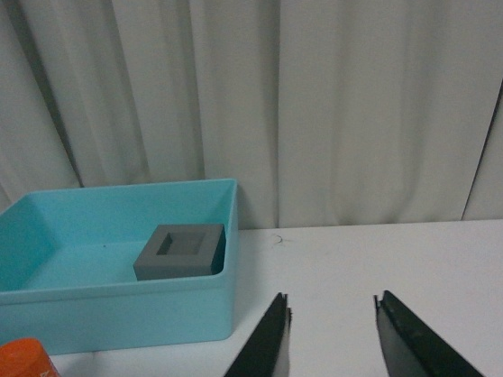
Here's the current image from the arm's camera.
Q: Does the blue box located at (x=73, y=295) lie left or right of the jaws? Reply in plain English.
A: left
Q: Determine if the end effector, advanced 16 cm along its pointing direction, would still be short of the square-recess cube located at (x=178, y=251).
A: Yes
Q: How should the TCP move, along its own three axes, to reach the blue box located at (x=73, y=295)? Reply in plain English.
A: Move the gripper 22.3 cm to the left, 17.3 cm down and 19.1 cm forward.
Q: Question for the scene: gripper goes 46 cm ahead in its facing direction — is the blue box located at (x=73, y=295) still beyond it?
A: No
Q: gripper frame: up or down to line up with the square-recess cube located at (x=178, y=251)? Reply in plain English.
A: Move down.
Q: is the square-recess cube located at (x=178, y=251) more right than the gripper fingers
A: No
